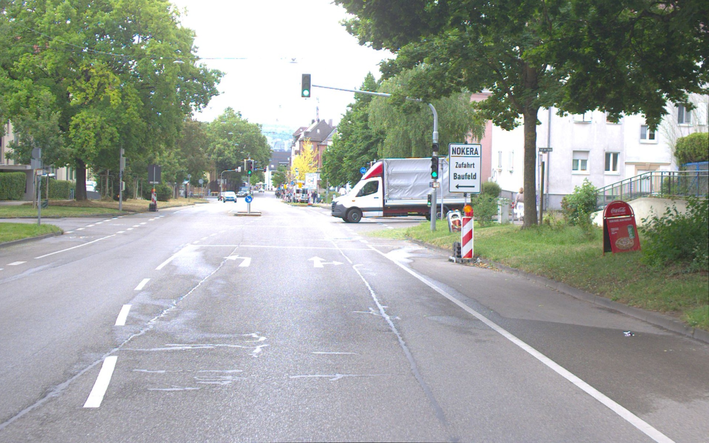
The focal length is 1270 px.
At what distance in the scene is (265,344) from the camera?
44.9 ft

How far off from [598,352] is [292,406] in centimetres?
486

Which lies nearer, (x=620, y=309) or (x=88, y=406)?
(x=88, y=406)

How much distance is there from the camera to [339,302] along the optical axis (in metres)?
19.5

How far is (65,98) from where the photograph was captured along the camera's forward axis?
69.5 metres

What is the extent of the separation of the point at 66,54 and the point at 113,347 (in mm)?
59697

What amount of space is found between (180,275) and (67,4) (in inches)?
1885

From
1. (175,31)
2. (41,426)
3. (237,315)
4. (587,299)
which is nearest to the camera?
(41,426)

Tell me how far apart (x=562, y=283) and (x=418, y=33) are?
5186 millimetres

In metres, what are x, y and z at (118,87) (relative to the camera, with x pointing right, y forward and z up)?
(-12.99, 70.37, 7.17)

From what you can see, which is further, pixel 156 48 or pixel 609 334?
pixel 156 48

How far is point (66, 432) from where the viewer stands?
8.47m

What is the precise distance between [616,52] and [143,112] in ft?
154

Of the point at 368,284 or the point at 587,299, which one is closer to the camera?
the point at 587,299

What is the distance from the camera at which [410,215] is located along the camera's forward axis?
63.7 meters

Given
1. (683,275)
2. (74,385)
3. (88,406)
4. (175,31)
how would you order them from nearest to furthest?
(88,406) → (74,385) → (683,275) → (175,31)

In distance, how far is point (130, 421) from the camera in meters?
8.85

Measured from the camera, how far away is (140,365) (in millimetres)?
11919

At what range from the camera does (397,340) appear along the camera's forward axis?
14246 mm

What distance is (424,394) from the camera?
33.9 feet

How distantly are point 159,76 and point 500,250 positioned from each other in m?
44.1

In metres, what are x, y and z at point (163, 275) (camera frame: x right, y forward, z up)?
(-3.89, 26.12, -1.20)

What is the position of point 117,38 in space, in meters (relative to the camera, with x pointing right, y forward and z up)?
(-13.08, 70.67, 9.89)
